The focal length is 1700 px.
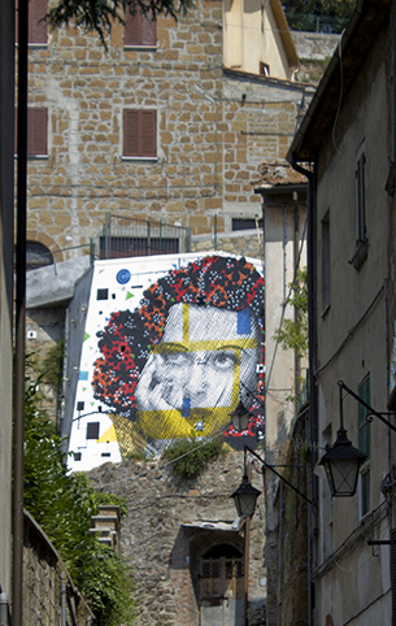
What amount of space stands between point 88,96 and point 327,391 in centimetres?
3089

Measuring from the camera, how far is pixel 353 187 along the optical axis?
20228 mm

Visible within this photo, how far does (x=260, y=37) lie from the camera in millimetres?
53591

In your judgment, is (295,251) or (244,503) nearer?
(244,503)

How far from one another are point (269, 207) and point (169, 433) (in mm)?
9787

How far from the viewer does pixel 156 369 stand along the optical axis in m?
40.4

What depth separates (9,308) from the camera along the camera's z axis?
13530mm

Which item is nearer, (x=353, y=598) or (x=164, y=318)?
(x=353, y=598)

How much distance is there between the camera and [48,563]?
1418 cm

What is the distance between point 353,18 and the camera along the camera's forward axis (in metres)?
18.5

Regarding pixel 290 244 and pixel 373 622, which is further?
pixel 290 244

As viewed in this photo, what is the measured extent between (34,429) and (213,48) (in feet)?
122

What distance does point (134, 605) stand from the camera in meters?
32.1

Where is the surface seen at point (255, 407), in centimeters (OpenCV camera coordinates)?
(132, 217, 3923)

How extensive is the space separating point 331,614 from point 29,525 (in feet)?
28.6

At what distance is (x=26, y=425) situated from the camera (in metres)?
16.0

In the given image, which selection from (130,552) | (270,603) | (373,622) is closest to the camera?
(373,622)

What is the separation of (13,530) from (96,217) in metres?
38.6

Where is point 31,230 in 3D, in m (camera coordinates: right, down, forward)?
(-4.91, -2.43, 50.48)

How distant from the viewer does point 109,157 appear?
51318 millimetres

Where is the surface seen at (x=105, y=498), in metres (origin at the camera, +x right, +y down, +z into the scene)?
(-1.61, 3.23, 29.59)

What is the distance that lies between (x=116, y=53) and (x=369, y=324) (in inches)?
1328

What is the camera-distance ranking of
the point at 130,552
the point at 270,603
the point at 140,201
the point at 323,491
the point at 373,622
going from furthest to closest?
the point at 140,201 > the point at 130,552 > the point at 270,603 > the point at 323,491 > the point at 373,622
